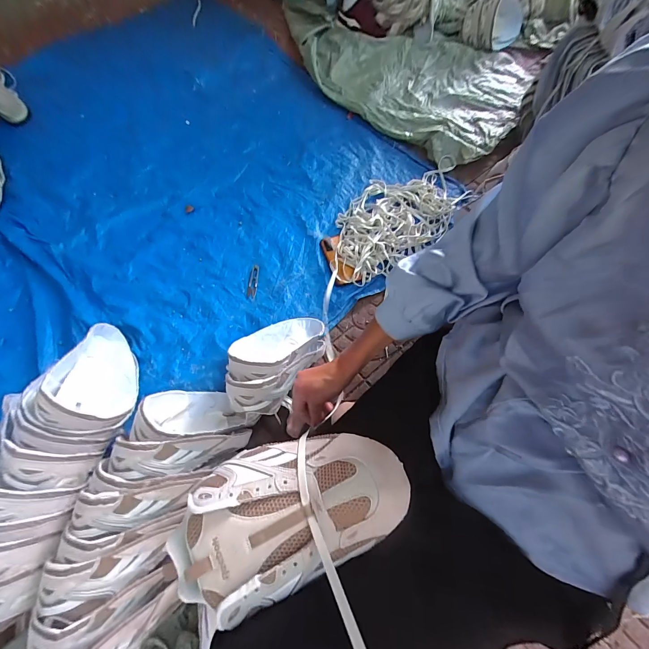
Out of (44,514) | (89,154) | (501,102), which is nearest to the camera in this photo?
(44,514)

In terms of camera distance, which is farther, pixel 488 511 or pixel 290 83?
pixel 290 83

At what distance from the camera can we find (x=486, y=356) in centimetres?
33.9

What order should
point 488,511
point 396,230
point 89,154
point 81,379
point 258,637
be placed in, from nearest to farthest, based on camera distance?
point 258,637, point 488,511, point 81,379, point 396,230, point 89,154

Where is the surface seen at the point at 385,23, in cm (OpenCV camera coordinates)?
(26.2, -129.2, 130.2)

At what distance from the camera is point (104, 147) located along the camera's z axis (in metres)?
1.022

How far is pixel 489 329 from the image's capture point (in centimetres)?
35.0

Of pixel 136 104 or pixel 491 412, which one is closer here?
pixel 491 412

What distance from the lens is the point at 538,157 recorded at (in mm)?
214

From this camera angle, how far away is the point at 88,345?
66.9cm

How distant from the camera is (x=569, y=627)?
0.287 metres

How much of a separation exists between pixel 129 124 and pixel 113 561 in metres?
1.285

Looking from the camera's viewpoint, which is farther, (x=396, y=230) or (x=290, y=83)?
(x=290, y=83)

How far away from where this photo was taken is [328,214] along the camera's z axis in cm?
94.2

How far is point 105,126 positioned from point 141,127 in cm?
11.5

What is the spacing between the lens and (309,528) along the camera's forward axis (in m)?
0.284

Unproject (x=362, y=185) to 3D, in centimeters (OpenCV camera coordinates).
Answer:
(12.6, -45.9, 100.0)

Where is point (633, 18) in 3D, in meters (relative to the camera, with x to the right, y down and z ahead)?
(0.728, -0.722, 0.715)

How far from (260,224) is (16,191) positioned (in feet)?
2.552

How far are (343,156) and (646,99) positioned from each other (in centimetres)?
101.4

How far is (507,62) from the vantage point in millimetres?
1280

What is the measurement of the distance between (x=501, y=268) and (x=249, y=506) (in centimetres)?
34.2

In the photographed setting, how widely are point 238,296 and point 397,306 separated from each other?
550mm
